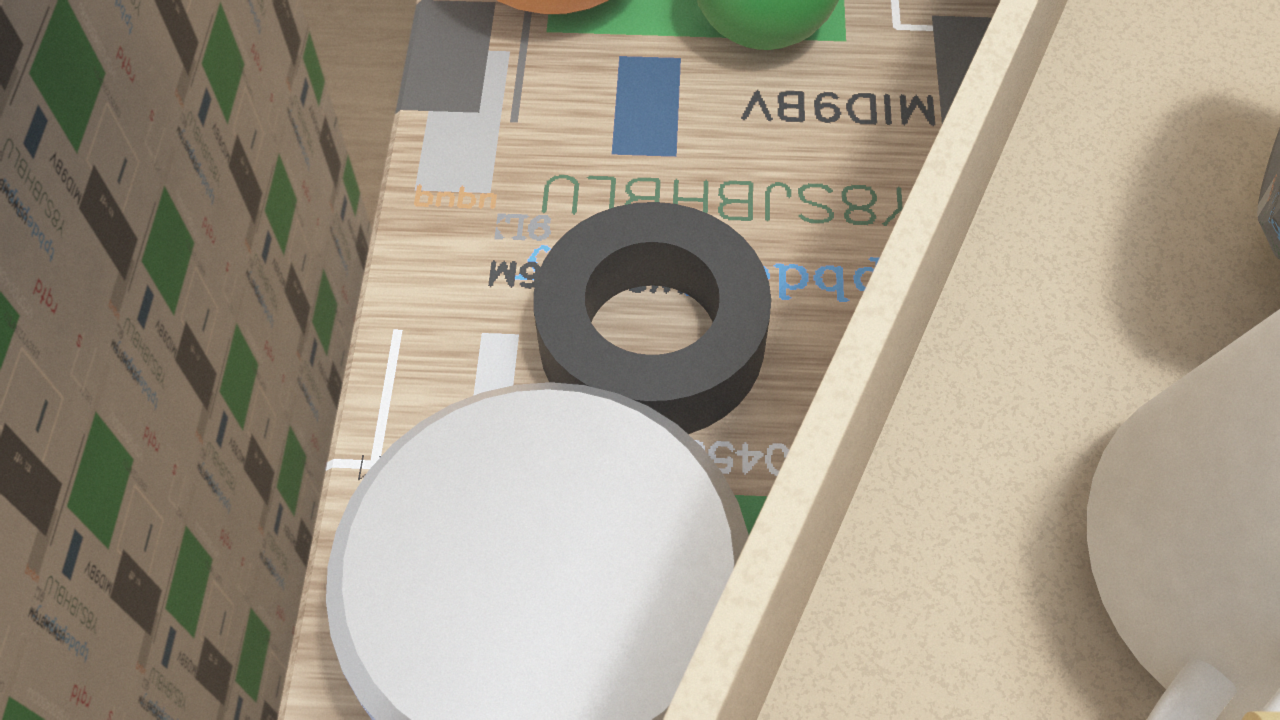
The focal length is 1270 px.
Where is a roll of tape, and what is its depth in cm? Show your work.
Position in the image: (663, 260)
Endpoints: (542, 265), (764, 348)
Apparent span = √((764 - 542)² + (348 - 265)²) = 237 px
Actual span ≈ 5.7 cm
Distance from the camera = focal length × actual span / apparent span = 1270 × 5.7 / 237 = 30.5 cm
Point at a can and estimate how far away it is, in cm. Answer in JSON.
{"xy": [531, 561], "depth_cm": 25.0}
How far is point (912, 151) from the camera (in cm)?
34.7
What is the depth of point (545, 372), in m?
0.31
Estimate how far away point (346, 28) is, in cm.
156.8
